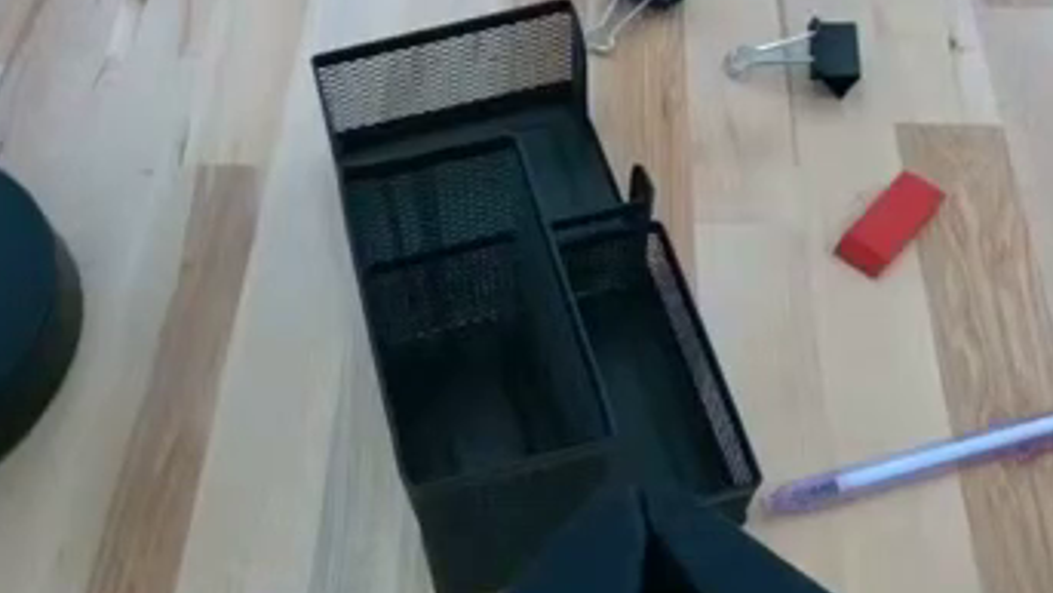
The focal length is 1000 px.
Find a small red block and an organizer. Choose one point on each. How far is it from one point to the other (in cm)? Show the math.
Small red block: pixel (904, 207), depth ≈ 39.5 cm
Organizer: pixel (541, 274), depth ≈ 32.8 cm
Difference in the image plane ≈ 14.7 cm
Depth difference = 39.5 − 32.8 = 6.7 cm
Straight-line distance = √(difference in the image plane² + depth difference²) = √(14.7² + 6.7²) = 16.2 cm
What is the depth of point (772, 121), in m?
0.42
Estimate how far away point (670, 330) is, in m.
0.36
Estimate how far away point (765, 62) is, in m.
0.44
